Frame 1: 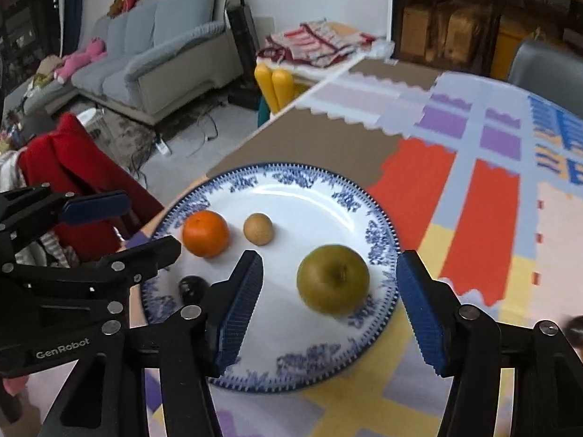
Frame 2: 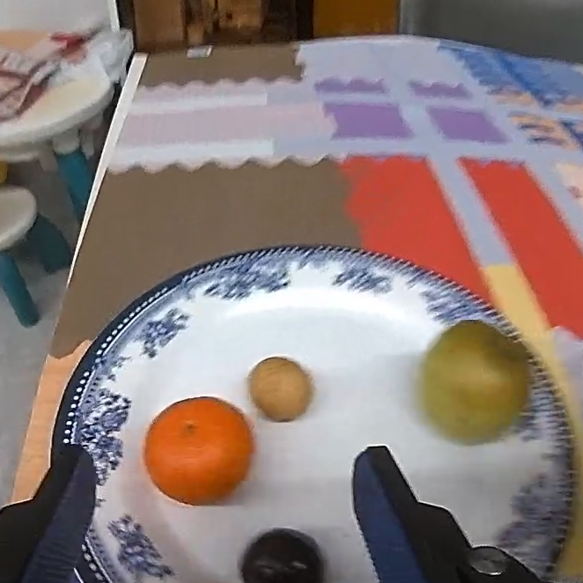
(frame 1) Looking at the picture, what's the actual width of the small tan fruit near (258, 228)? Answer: About 2.7 centimeters.
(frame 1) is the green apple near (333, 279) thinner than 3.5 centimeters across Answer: No.
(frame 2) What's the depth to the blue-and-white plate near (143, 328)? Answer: About 25.2 centimeters.
